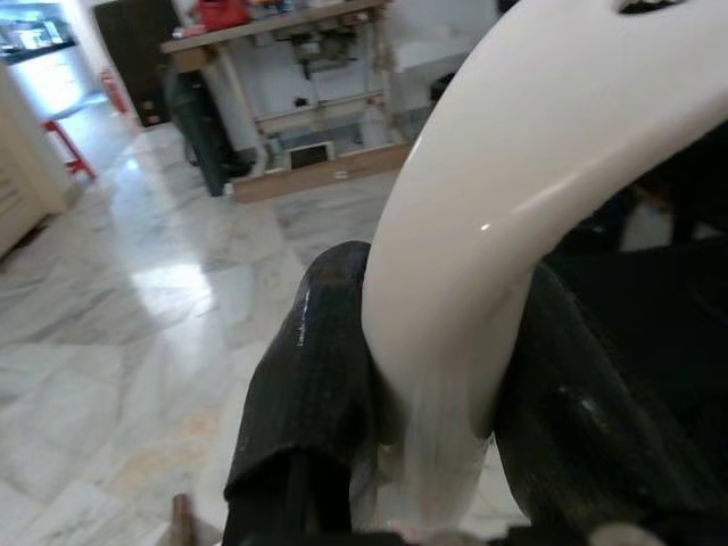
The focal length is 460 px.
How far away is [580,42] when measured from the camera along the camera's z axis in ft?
0.221

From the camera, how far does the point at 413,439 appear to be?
0.072 m

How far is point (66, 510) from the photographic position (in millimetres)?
996

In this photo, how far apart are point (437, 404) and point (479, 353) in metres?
0.012

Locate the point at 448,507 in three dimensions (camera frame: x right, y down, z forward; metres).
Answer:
(0.018, 0.048, 0.092)

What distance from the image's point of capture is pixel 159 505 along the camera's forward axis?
959 mm

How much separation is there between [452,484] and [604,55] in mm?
74

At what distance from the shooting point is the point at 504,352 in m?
0.062

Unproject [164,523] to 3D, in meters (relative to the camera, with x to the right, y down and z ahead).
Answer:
(-0.395, 0.514, 0.925)

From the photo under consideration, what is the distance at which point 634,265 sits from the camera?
92.1cm

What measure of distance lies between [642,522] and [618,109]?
60 mm

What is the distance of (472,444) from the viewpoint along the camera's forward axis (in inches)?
3.02

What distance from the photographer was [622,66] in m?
0.064

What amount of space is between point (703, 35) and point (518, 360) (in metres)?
0.049

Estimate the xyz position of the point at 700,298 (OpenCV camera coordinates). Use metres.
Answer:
(0.635, 0.055, 0.849)

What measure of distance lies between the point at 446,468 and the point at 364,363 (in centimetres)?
3.1

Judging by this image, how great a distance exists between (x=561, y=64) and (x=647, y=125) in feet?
0.051

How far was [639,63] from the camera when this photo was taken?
6.3 cm
